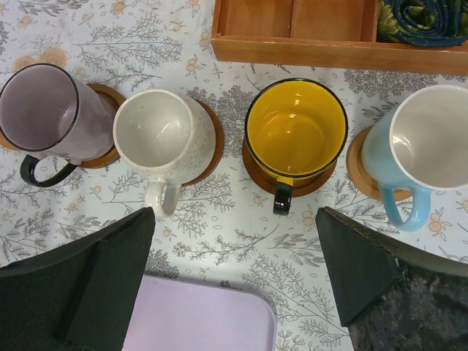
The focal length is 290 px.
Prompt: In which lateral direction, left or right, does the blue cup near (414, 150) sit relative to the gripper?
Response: Right, as far as I can tell.

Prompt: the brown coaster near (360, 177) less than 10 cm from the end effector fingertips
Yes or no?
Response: No

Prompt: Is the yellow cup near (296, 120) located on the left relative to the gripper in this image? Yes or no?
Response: No

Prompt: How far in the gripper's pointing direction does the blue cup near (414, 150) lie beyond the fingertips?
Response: Roughly 14.1 cm ahead of the tips.

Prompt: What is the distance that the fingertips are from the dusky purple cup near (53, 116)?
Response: Looks like 30.3 cm.

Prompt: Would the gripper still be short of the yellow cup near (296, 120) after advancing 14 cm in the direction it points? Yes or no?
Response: Yes

